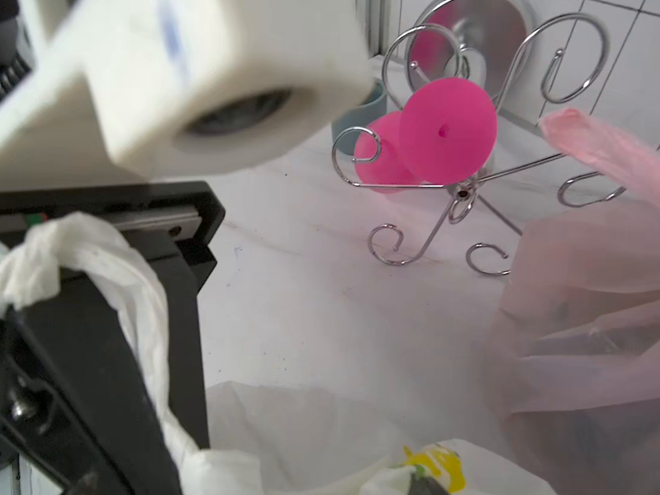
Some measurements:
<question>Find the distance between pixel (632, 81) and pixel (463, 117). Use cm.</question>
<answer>29.2 centimeters</answer>
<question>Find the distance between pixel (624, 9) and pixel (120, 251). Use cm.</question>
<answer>59.5 centimeters</answer>
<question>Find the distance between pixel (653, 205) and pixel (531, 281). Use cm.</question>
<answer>11.9 centimeters</answer>
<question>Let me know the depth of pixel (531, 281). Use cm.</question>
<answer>36.3 centimeters</answer>
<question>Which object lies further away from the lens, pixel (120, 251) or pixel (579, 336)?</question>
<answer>pixel (579, 336)</answer>
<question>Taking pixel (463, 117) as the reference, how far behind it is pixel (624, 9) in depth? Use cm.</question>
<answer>15.6 centimeters</answer>
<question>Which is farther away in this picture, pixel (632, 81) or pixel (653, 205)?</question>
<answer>pixel (632, 81)</answer>
